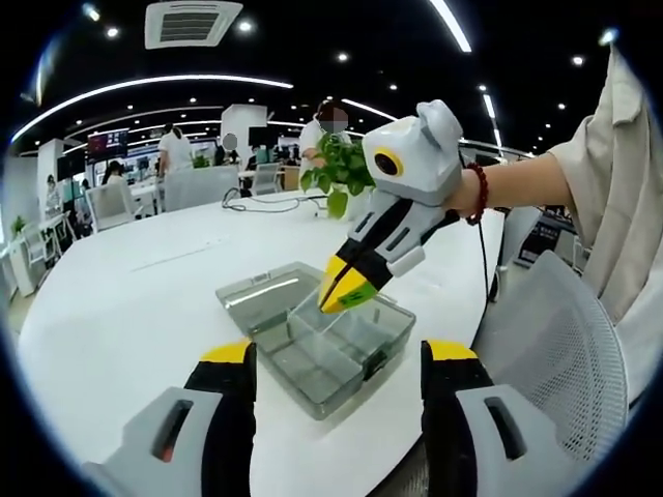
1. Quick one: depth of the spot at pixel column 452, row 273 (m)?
0.432
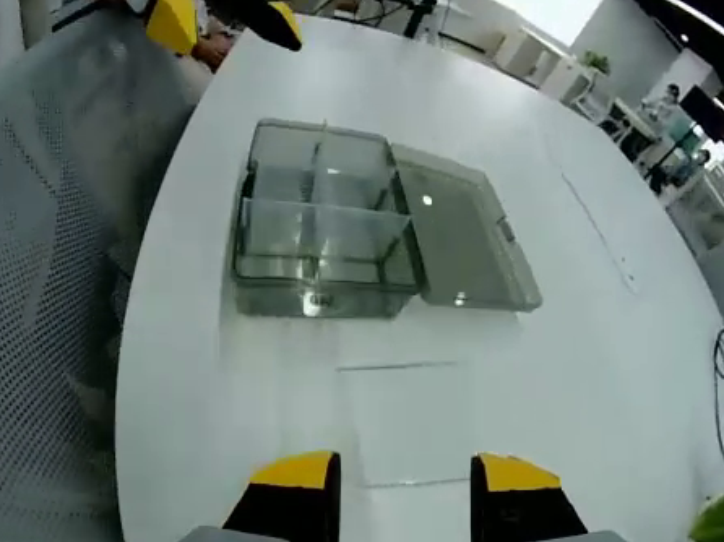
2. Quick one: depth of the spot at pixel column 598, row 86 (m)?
2.475
